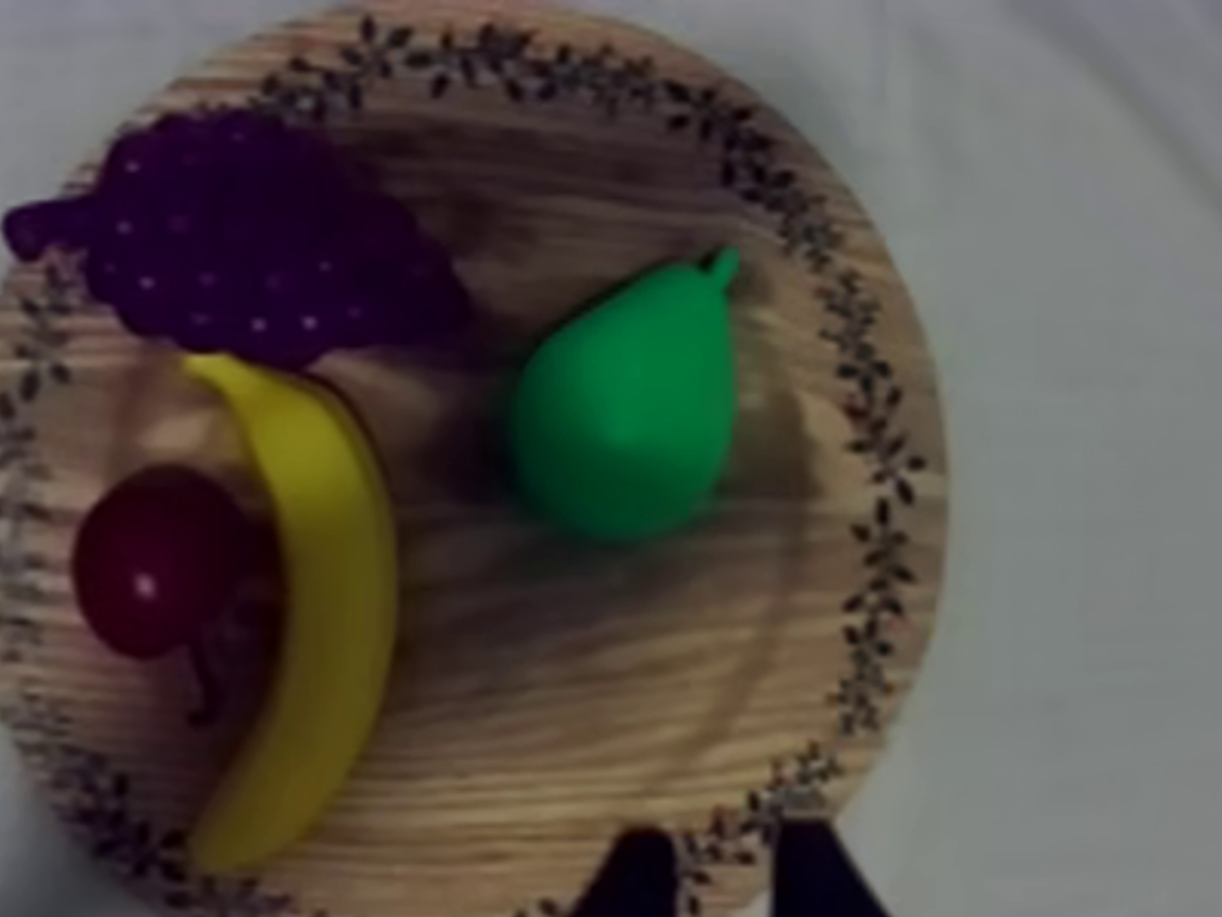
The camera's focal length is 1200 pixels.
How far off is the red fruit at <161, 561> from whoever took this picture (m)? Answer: Somewhere near 0.289m.
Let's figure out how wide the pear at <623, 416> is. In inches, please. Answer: The pear at <623, 416>: about 2.4in.
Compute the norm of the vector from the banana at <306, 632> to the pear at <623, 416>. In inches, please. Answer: Around 4.2in.
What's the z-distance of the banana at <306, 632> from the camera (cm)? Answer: Around 31.5cm.
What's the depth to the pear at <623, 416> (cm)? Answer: I'd estimate 32.5cm.
